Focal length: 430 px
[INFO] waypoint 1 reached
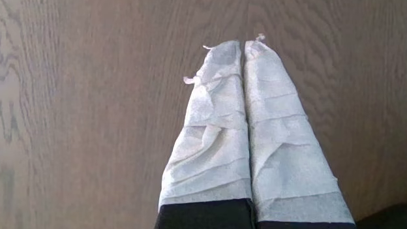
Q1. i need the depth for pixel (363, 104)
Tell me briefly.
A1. Roughly 58.9 cm from the viewpoint.

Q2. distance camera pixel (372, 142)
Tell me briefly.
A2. Maybe 59.8 cm.

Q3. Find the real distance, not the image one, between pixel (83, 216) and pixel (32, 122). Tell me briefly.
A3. It's about 15.4 cm.

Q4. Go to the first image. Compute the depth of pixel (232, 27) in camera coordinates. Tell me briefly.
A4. 57.4 cm, roughly.

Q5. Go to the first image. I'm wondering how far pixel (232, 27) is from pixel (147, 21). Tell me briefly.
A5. Straight line: 11.7 cm.

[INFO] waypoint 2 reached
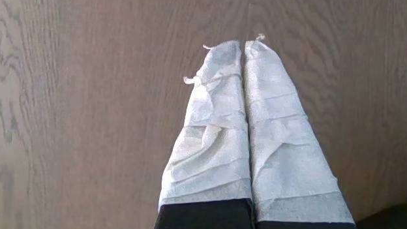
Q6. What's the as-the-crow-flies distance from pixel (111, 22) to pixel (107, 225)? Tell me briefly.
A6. 29.3 cm or so.

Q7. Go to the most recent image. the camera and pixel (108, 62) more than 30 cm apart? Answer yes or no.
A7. Yes.

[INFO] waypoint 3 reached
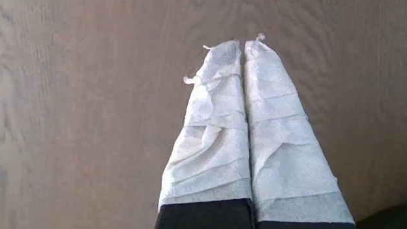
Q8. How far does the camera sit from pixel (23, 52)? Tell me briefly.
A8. Pixel (23, 52) sits about 58.7 cm away.

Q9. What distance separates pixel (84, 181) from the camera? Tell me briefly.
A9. Depth: 61.8 cm.

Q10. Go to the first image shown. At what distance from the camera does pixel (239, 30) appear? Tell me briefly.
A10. Maybe 57.5 cm.

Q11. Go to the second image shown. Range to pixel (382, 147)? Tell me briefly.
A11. Its depth is about 59.8 cm.

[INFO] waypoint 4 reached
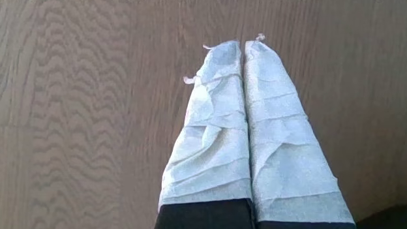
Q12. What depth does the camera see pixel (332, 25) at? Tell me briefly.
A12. I'd say 57.1 cm.

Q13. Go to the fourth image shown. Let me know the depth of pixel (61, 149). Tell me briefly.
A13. Approximately 60.9 cm.

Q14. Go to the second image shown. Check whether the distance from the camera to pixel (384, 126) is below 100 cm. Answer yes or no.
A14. Yes.

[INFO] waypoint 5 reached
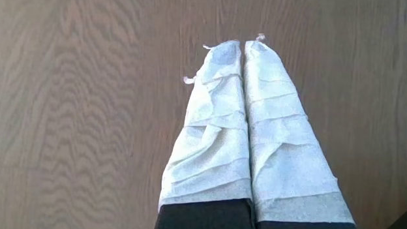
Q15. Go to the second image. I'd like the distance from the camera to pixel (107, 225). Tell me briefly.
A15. About 63.0 cm.

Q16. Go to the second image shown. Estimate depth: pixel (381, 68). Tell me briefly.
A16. Somewhere near 57.9 cm.

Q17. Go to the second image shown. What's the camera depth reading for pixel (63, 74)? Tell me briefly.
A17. Looks like 59.2 cm.

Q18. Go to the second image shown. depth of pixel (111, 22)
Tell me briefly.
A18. 57.7 cm from the camera.

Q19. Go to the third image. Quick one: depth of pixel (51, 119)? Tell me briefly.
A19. Roughly 60.3 cm from the viewpoint.

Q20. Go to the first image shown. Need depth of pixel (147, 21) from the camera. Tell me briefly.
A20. Approximately 57.6 cm.

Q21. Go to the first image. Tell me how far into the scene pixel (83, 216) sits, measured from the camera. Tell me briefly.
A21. Looks like 62.9 cm.

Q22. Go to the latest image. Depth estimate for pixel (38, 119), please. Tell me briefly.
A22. It's 65.0 cm away.

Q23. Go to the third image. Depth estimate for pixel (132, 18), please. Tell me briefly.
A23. Depth: 57.5 cm.

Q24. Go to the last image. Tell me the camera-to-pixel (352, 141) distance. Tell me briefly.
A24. Estimated at 64.5 cm.

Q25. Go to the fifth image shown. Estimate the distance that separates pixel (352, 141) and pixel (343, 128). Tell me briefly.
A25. Close to 2.2 cm.

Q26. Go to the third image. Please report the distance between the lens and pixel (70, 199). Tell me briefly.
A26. About 62.3 cm from the camera.

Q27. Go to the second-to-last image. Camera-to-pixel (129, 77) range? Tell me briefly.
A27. 58.9 cm, roughly.

